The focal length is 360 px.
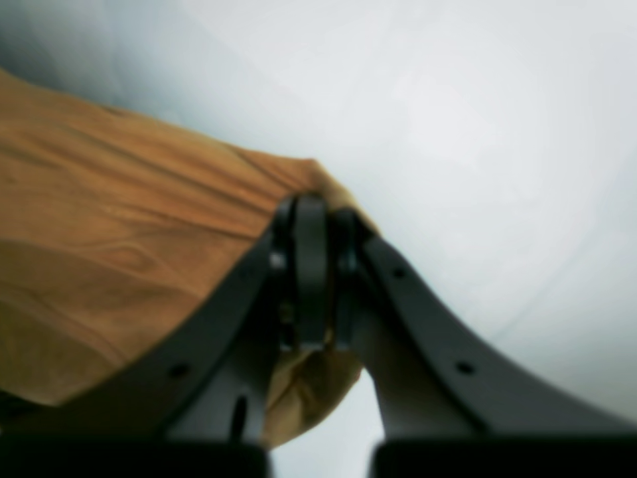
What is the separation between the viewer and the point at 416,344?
0.210 feet

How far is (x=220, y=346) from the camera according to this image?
6.5 cm

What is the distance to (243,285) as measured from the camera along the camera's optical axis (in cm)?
8.2

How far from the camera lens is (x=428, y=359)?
2.37 inches

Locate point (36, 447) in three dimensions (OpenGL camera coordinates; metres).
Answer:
(-0.031, -0.023, -0.040)

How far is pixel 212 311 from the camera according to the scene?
0.07 meters

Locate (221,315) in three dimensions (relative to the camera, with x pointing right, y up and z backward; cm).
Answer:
(-1.9, -1.5, -7.3)

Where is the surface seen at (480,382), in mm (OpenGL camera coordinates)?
(25, -22, -56)

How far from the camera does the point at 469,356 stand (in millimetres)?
61

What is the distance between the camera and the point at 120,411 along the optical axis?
0.167 ft

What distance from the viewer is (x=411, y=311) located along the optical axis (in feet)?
0.24

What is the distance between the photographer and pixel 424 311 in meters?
0.07
